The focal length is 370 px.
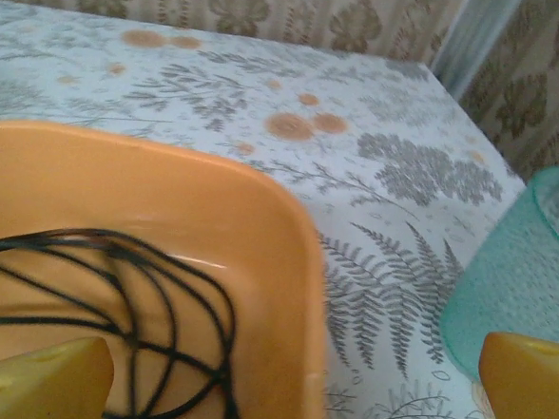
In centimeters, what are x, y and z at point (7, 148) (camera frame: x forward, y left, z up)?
(15.6, 11.3, 2.5)

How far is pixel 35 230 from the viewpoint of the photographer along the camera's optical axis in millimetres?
182

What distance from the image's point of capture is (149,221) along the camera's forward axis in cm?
18.6

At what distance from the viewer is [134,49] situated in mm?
348

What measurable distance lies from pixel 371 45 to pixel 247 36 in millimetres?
157

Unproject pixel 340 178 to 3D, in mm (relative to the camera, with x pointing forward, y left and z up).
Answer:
(278, -46, 23)

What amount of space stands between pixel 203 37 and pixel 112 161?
0.282 m

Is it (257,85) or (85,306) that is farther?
(257,85)

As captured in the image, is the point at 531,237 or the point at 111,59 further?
the point at 111,59

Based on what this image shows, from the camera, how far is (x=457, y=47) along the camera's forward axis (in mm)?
464

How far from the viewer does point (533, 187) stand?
143mm

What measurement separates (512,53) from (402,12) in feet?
0.444

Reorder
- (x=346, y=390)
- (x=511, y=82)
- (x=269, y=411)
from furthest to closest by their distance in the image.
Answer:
1. (x=511, y=82)
2. (x=346, y=390)
3. (x=269, y=411)

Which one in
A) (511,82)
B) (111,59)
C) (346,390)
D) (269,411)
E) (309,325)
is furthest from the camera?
(511,82)

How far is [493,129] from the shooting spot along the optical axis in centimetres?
43.7

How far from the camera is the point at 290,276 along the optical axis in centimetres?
15.3

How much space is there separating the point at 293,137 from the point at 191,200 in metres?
0.149

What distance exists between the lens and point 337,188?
26.9 centimetres

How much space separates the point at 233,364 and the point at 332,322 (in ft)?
0.189

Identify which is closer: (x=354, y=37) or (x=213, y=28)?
(x=213, y=28)

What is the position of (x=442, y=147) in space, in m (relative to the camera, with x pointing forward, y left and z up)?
(0.339, -0.151, 0.057)

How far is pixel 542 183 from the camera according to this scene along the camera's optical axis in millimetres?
149

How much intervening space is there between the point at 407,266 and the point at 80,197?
0.615 ft
